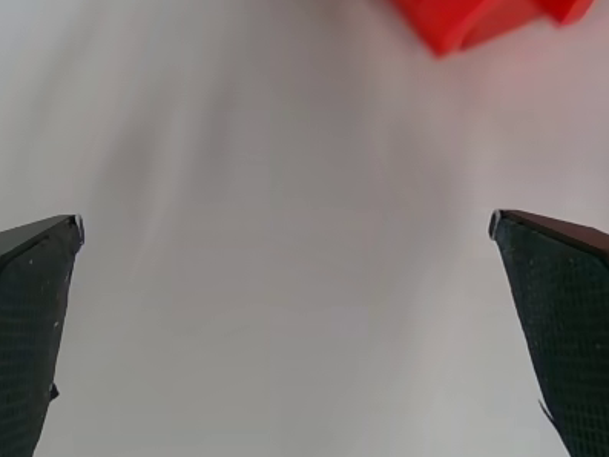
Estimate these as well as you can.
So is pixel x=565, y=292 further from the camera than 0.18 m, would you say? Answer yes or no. No.
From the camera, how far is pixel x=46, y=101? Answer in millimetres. 190 mm.
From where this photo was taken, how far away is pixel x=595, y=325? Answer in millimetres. 78 mm.
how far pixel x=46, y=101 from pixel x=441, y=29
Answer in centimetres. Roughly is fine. 12 cm.
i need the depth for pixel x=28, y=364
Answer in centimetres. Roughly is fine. 8 cm.
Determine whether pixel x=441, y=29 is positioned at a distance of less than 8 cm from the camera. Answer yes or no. No.
